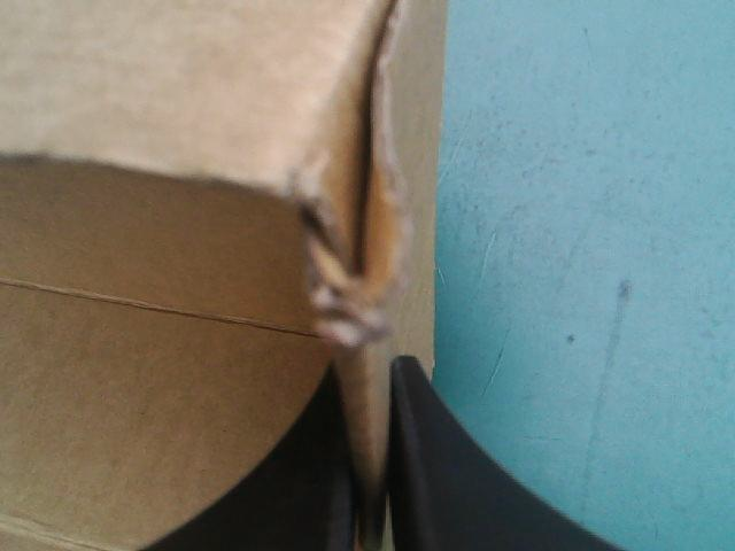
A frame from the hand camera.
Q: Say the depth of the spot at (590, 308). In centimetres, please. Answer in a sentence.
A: Relative to the camera, the spot at (590, 308) sits at a depth of 30.0 cm.
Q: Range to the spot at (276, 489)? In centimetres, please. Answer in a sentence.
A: From where the picture was taken, the spot at (276, 489) is about 7.2 cm away.
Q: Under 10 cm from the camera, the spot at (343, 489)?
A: yes
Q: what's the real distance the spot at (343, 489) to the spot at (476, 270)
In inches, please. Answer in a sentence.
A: In the real scene, the spot at (343, 489) and the spot at (476, 270) are separated by 9.8 in, point to point.
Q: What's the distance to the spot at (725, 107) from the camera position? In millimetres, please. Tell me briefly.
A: The spot at (725, 107) is at a depth of 303 mm.
